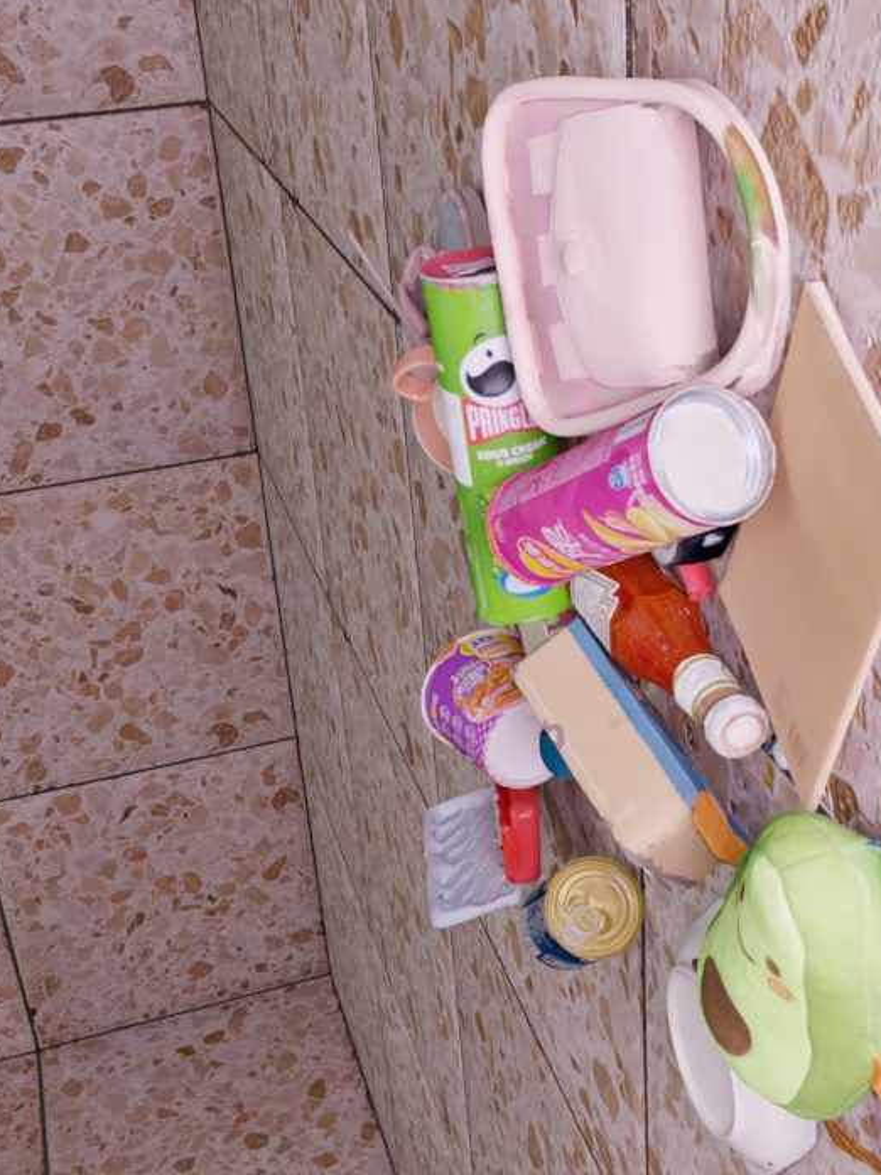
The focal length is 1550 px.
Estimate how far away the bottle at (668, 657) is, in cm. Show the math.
Edge pixels: (598, 569), (752, 753)
Actual size across the view ≈ 14.1 cm
Size in pixels = √((752 − 598)² + (753 − 569)²) = 240 px
Depth = focal length × actual size ÷ size in pixels = 1550 × 14.1 ÷ 240 = 91.1 cm
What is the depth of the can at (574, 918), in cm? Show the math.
Edge pixels: (521, 911), (644, 911)
Actual size across the view ≈ 9.4 cm
Size in pixels = 644 − 521 = 123 px
Depth = focal length × actual size ÷ size in pixels = 1550 × 9.4 ÷ 123 = 118.5 cm
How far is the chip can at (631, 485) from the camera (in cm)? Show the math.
Edge pixels: (487, 536), (772, 437)
Actual size across the view ≈ 16.1 cm
Size in pixels = √((772 − 487)² + (536 − 437)²) = 302 px
Depth = focal length × actual size ÷ size in pixels = 1550 × 16.1 ÷ 302 = 82.6 cm
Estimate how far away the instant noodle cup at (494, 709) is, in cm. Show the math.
Edge pixels: (477, 630), (514, 789)
Actual size across the view ≈ 13.1 cm
Size in pixels = √((514 − 477)² + (789 − 630)²) = 163 px
Depth = focal length × actual size ÷ size in pixels = 1550 × 13.1 ÷ 163 = 124.6 cm
